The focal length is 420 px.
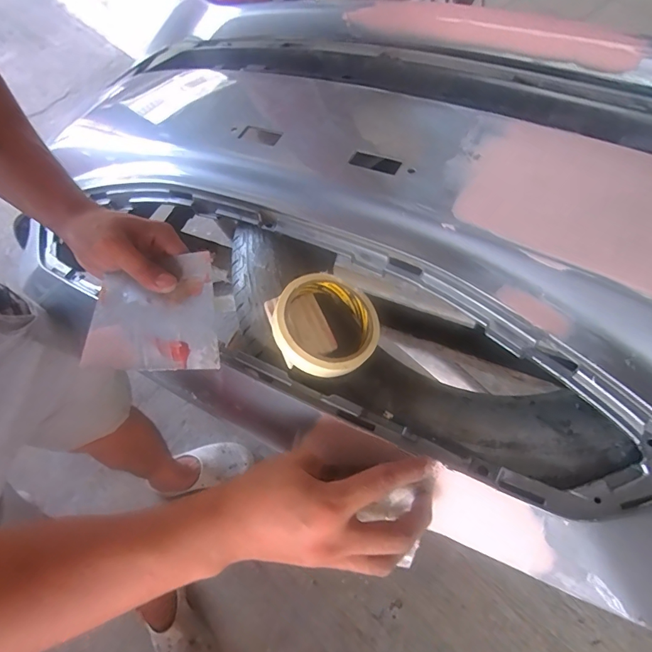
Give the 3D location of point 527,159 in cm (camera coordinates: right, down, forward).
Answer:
(18.4, -15.2, 38.4)

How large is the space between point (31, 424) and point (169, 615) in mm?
715

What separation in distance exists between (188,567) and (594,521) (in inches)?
11.39

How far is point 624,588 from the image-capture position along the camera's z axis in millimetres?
308

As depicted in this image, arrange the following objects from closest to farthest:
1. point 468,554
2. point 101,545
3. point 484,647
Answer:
point 101,545, point 484,647, point 468,554

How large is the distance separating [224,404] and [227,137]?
294 mm

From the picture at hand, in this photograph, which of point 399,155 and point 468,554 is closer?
point 399,155

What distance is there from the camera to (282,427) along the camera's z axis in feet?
1.24

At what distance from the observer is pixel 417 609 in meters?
1.05

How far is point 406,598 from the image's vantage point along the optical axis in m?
1.07

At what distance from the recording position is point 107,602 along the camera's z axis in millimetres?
271

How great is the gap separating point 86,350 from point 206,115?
303 mm

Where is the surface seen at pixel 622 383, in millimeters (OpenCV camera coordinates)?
(226, 44, 321)

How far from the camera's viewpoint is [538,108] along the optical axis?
47.3 cm

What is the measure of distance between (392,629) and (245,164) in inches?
43.88

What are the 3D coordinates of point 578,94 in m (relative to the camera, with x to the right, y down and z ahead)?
(0.273, -0.250, 0.456)

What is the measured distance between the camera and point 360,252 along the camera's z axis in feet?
1.29

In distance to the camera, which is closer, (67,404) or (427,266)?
(427,266)

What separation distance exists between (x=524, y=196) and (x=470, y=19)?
0.32m

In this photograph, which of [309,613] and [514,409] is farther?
[309,613]

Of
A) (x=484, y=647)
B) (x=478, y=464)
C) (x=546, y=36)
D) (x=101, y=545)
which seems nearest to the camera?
(x=101, y=545)

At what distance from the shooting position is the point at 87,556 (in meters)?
0.27

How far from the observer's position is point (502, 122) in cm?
41.4
